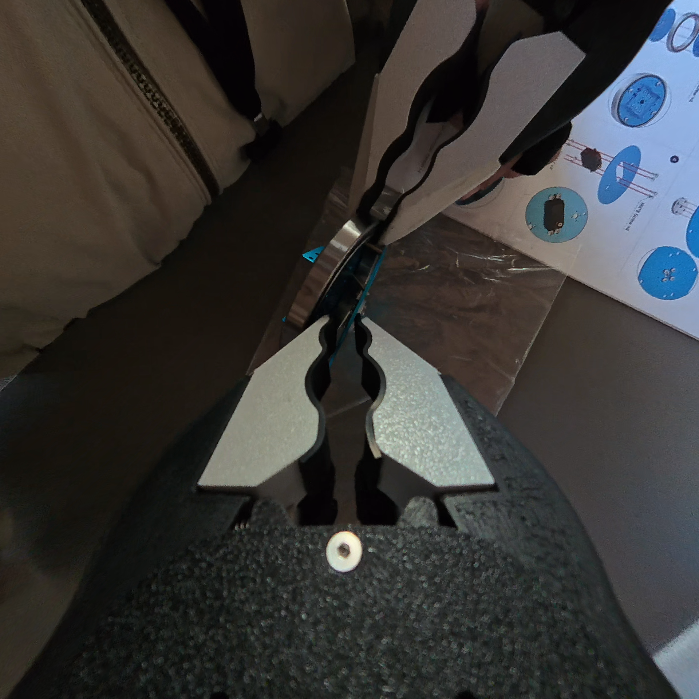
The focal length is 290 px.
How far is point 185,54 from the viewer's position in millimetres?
140

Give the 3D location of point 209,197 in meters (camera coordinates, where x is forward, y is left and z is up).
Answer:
(0.200, 0.095, 0.104)

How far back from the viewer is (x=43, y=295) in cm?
17.5

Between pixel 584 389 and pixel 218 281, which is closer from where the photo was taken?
pixel 584 389

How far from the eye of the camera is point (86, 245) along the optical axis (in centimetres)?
16.7

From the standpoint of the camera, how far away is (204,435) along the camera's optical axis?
0.075 metres

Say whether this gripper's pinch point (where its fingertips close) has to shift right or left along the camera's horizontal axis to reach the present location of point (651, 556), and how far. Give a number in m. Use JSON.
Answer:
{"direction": "right", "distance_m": 0.194}

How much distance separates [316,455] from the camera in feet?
0.232

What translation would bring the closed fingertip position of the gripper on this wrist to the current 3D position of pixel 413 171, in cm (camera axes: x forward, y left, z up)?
(6.6, -4.9, 11.7)

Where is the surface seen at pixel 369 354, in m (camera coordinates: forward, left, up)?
(0.106, -0.007, -0.002)

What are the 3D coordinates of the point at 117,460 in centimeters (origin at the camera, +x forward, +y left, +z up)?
(23.2, 18.3, -8.8)

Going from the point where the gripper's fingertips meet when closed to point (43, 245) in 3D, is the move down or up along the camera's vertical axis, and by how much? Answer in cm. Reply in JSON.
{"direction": "up", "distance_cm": 3.9}

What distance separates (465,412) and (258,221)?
0.216 metres

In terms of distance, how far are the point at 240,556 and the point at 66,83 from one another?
0.618ft

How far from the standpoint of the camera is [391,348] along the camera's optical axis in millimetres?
108

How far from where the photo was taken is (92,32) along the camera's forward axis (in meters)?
0.115

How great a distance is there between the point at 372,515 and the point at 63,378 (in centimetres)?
26.9

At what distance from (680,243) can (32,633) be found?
1.825 feet

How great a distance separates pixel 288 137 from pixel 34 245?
18.0 centimetres

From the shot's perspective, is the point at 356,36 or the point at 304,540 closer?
the point at 304,540

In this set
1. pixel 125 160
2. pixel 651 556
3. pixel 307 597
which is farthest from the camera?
pixel 651 556

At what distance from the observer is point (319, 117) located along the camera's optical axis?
9.03 inches

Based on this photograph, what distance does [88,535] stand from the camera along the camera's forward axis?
231mm

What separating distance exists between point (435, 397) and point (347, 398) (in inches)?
5.25

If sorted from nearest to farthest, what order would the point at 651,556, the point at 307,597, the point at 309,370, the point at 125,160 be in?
the point at 307,597 → the point at 309,370 → the point at 125,160 → the point at 651,556

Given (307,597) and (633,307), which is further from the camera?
(633,307)

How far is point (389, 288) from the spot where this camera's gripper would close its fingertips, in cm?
7.7
